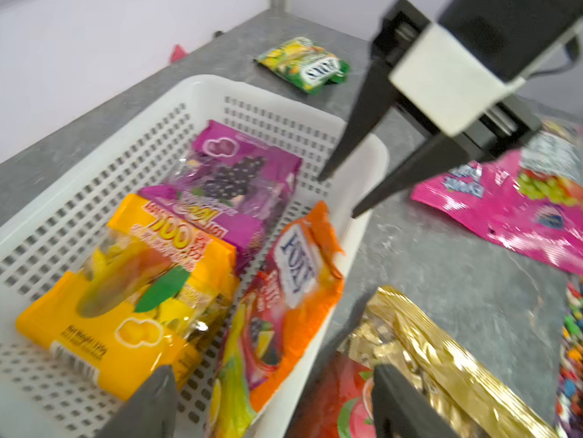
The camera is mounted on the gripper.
> Report the depth value at the purple grape candy bag at pixel x=229, y=187. [meters]
approx. 0.327 m
> Left of the end effector or right of it, where's the mid-sized yellow candy bag at pixel x=125, y=316?
left
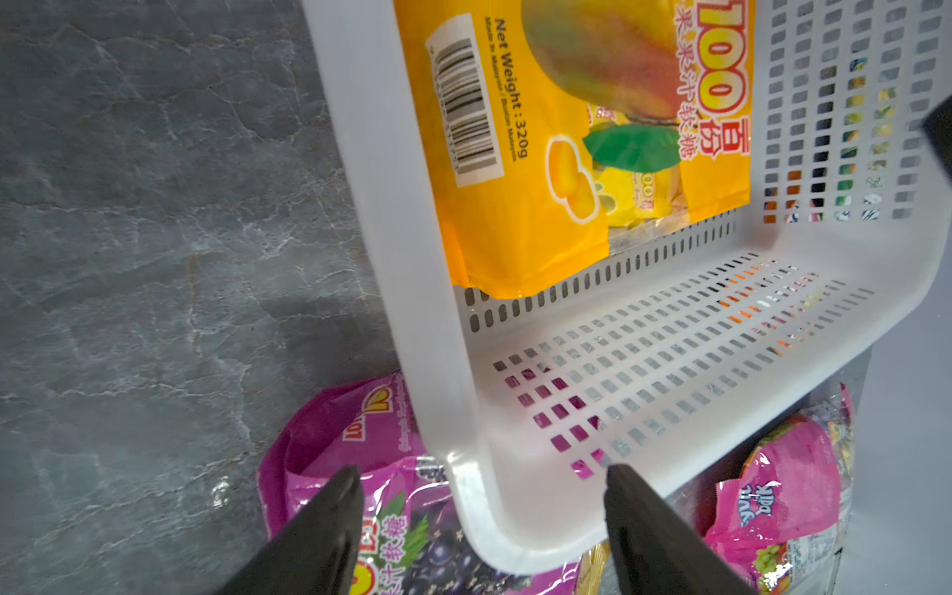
> Report the depth value at the white basket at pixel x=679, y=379. [meters]
approx. 0.175 m
> Left of the end effector or right of it, where's the white basket?
right
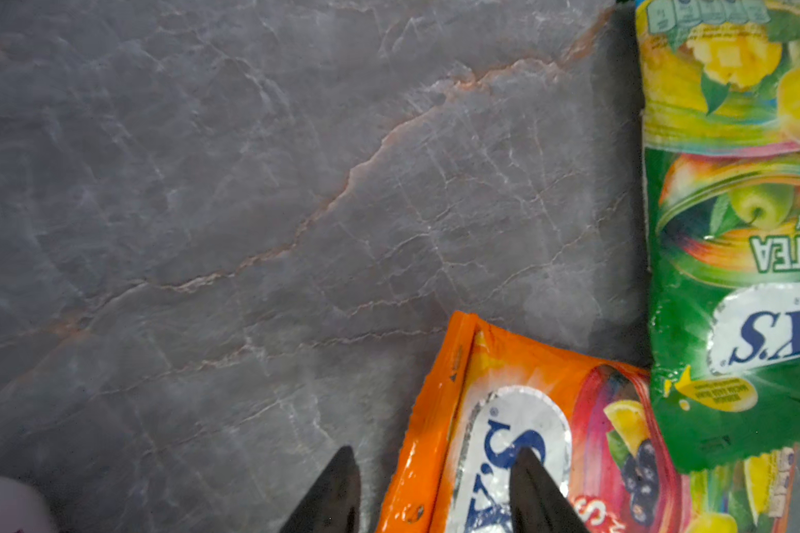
> Report the depth value at the yellow candy bag at pixel x=689, y=532. [meters]
approx. 0.118 m
> Left of the end effector or right of it, where's the yellow candy bag at pixel x=689, y=532?
right
